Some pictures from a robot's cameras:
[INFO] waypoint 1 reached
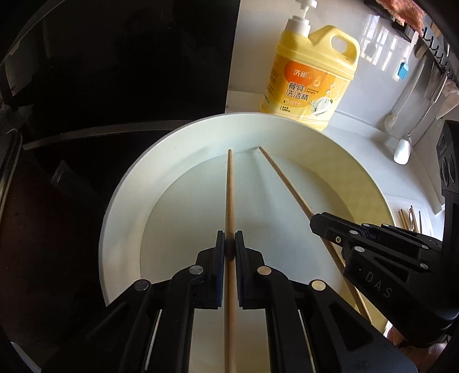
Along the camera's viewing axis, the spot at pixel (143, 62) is 17.6 centimetres out.
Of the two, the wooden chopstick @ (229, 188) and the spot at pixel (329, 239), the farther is the wooden chopstick @ (229, 188).
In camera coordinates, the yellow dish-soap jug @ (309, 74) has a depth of 19.3 centimetres.
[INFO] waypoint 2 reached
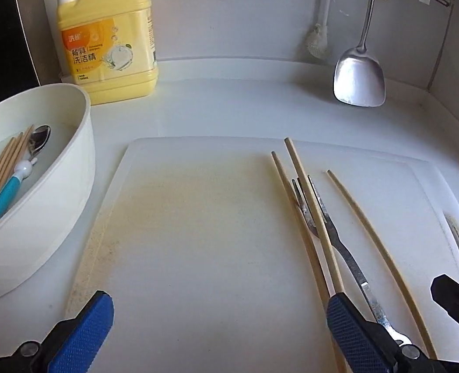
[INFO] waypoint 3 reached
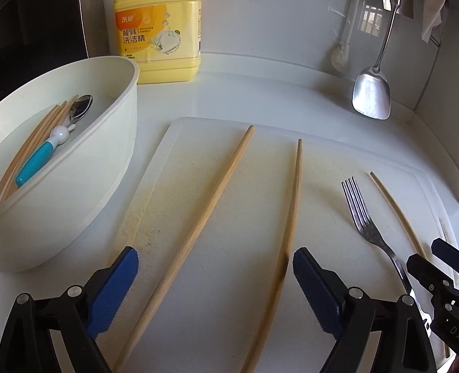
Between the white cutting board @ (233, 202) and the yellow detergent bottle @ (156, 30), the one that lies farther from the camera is the yellow detergent bottle.
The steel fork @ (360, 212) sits 15.0 centimetres from the camera.
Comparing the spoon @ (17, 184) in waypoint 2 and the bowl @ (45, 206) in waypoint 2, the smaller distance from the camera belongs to the bowl.
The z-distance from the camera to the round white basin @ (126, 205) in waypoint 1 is 12.9 centimetres.
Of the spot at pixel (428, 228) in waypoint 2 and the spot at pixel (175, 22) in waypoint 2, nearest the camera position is the spot at pixel (428, 228) in waypoint 2.
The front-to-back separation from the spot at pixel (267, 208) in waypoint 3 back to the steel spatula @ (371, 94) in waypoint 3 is 13.5 centimetres.
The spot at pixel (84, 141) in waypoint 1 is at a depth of 25.2 centimetres.
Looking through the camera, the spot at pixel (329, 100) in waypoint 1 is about 23.2 centimetres away.
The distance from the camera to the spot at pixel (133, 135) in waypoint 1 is 26.5 centimetres.
